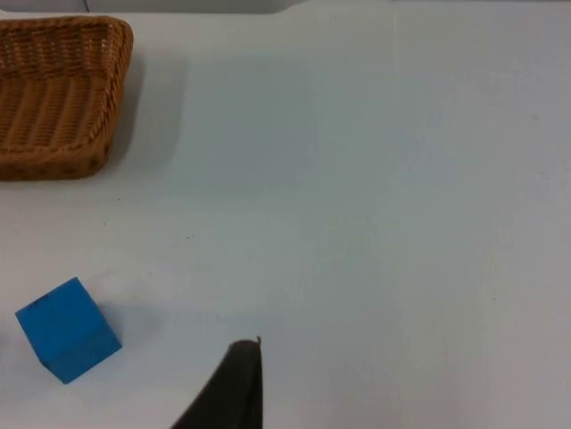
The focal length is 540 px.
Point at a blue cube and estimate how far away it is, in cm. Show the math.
Location: (66, 329)
Endpoints: (44, 296), (91, 368)
Span in the image = sqrt((91 - 44)^2 + (368 - 296)^2) = 86 px
True span ≈ 6.5 cm
Depth = focal length * true span / span in the image = 540 * 6.5 / 86 = 40.8 cm
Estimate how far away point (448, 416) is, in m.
0.39
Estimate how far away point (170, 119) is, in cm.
57.6
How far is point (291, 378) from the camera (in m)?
0.41
